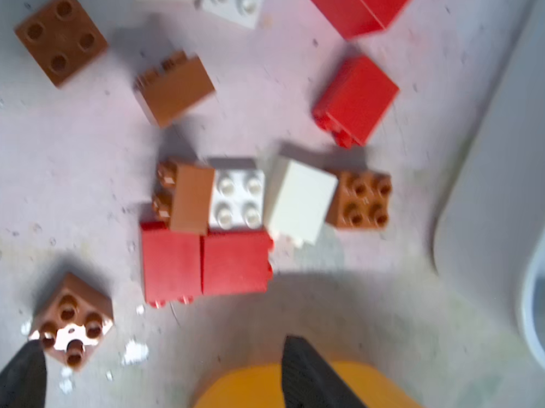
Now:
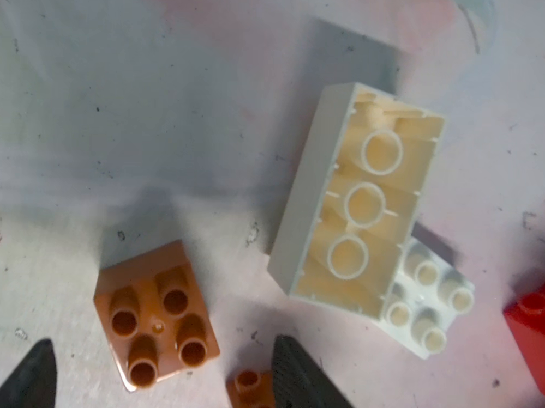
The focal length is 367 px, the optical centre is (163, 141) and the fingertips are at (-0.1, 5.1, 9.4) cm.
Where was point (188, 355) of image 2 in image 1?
[84, 43]
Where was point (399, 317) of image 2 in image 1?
out of view
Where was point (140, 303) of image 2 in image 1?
[43, 19]
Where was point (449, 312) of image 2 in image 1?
out of view
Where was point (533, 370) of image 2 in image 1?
[332, 22]
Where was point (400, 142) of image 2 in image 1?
out of view
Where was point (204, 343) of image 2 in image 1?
[95, 35]
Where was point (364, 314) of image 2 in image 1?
out of view
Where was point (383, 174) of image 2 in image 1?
out of view
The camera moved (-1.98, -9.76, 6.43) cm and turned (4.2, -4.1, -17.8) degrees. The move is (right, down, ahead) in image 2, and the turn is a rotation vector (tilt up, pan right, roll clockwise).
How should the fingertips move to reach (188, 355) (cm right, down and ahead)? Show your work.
Same point in image 1: (84, 43)
Lens distortion: small, but non-square pixels can throw off triangulation
Estimated depth ~ 11.5 cm
Right of the camera ~ 0.8 cm
Down from the camera ~ 6.2 cm
From the fingertips = (right, down, depth) - fingertips = (0.8, 6.2, 11.5) - (-0.1, 5.1, 9.4) = (0.9, 1.1, 2.1) cm
Is that point where the fingertips would close? no
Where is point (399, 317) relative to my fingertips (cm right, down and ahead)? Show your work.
Same point in image 1: out of view, so can't triangulate
Estimated depth ~ 12.9 cm
Right of the camera ~ 8.3 cm
Down from the camera ~ 5.7 cm
From the fingertips = (right, down, depth) - fingertips = (8.3, 5.7, 12.9) - (-0.1, 5.1, 9.4) = (8.4, 0.6, 3.5) cm
Is that point where the fingertips would close? no
